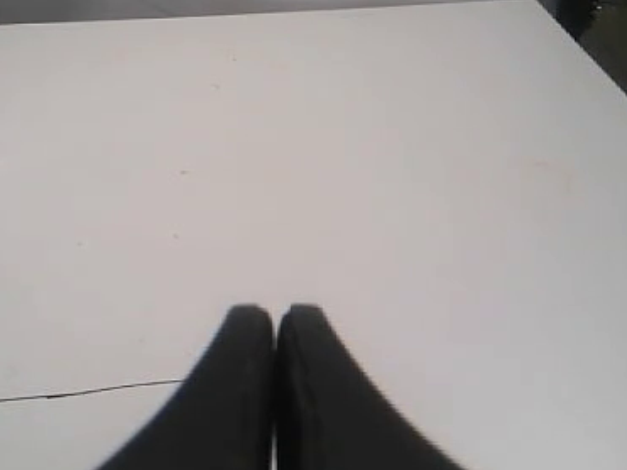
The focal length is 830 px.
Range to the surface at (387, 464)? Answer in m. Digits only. 0.078
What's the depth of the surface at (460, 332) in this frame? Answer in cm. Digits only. 39.2
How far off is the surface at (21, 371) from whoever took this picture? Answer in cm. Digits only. 36.3
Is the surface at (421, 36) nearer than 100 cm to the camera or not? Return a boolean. true
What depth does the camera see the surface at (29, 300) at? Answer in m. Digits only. 0.400
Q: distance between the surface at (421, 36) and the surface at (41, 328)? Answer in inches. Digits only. 16.0
